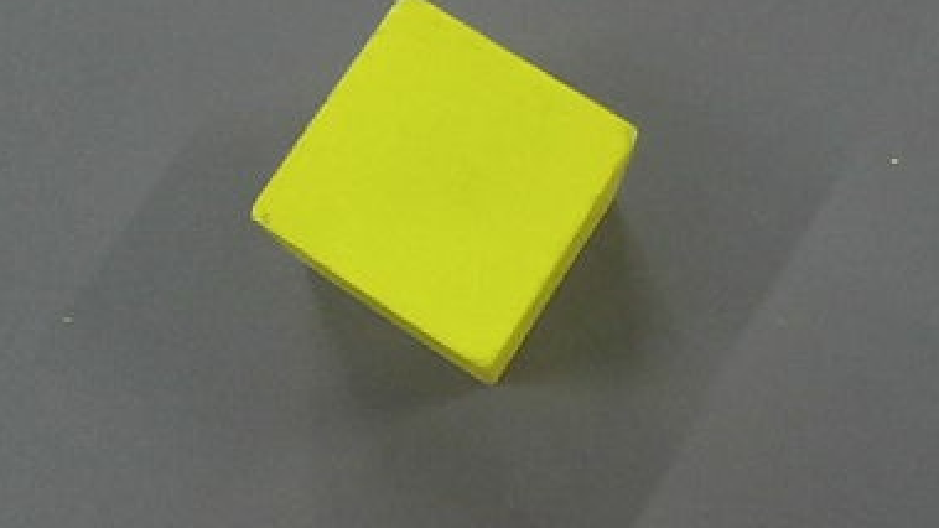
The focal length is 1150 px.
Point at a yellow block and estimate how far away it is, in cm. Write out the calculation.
Pixel: (447, 187)
Opposite edges: (328, 100), (572, 263)
Size in the image = sqrt((572 - 328)**2 + (263 - 100)**2) = 293 px
Real size ~ 5.1 cm
Depth = focal length * real size / size in the image = 1150 * 5.1 / 293 = 20.0 cm
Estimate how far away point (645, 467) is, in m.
0.23
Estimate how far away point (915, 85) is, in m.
0.25
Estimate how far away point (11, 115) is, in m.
0.26
